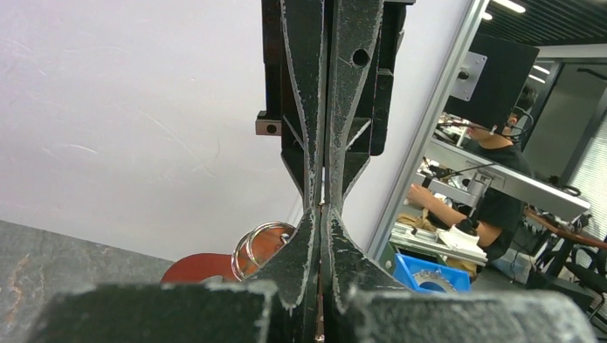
[request] Give an estimate of the distance between the surface at 308,225 and the surface at 376,252. I need it in millimetres.
[reply] 782
[request] Can you measure the surface at 242,134 to the surface at 592,281 in millimetres?
[reply] 3636
[request] I need to know if the surface at 126,181 is closer than 400 millimetres to the camera.
[reply] No.
